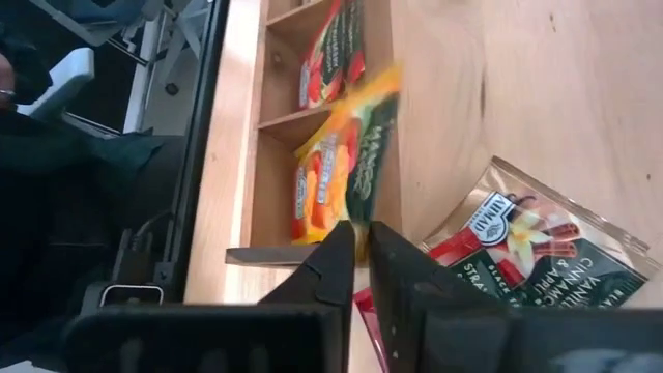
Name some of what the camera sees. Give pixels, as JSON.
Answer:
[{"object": "yellow-orange tea sachet", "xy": [342, 165]}]

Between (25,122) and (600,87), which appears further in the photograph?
(25,122)

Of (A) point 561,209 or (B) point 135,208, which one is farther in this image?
(B) point 135,208

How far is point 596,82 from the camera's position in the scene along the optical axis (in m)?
0.164

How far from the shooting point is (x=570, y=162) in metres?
0.161

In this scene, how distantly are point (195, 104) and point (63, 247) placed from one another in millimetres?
471

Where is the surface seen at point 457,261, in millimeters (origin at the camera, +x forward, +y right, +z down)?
(169, 64, 38)

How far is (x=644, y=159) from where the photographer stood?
5.79 inches

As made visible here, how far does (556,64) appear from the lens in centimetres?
17.5

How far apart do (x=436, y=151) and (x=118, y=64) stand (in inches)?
81.27

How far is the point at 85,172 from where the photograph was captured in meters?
0.651

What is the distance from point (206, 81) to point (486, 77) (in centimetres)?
25.2

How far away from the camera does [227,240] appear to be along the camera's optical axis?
0.265 m

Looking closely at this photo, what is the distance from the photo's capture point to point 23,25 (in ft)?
4.461

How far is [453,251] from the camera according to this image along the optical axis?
172mm

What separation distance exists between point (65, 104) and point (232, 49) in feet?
1.562

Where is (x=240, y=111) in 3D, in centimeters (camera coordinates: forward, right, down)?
(29.6, -7.9, -6.5)

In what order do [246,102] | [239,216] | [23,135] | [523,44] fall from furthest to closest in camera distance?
[23,135] > [246,102] > [239,216] > [523,44]
